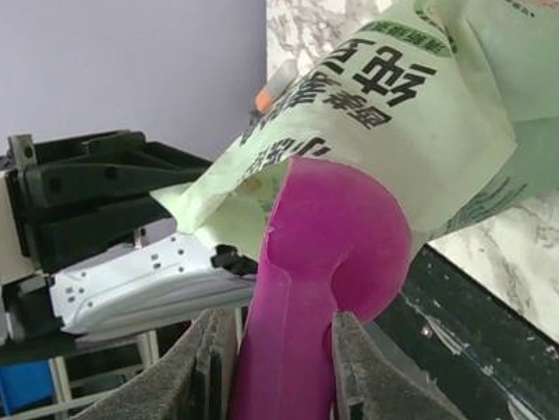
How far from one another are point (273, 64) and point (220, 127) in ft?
0.460

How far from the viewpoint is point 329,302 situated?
14.5cm

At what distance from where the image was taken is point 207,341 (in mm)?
117

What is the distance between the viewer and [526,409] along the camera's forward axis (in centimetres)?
44.4

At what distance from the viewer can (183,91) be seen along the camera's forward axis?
0.861 meters

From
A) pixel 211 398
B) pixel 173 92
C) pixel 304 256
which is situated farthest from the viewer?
pixel 173 92

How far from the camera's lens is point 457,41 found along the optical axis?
0.917 ft

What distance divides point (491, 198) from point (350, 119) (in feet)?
0.473

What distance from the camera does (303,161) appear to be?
19.7 centimetres

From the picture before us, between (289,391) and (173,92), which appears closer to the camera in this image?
(289,391)

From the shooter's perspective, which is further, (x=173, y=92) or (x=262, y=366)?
(x=173, y=92)

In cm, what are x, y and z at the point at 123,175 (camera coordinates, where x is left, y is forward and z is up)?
(8.9, 35.1, 2.0)

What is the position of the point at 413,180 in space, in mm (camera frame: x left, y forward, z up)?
(-50, 222, 11)

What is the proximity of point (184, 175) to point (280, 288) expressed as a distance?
229mm

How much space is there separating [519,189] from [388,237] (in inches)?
7.19

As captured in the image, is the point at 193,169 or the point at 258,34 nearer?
the point at 193,169

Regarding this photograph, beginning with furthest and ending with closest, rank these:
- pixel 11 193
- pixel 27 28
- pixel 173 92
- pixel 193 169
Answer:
pixel 173 92, pixel 27 28, pixel 193 169, pixel 11 193

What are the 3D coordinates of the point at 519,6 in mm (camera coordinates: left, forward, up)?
(-119, 298, 100)

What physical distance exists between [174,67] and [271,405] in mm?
783

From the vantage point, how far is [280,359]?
12.0 centimetres

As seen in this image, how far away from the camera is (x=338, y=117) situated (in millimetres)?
227

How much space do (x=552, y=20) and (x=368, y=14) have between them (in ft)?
0.951

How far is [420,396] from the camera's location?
0.088m
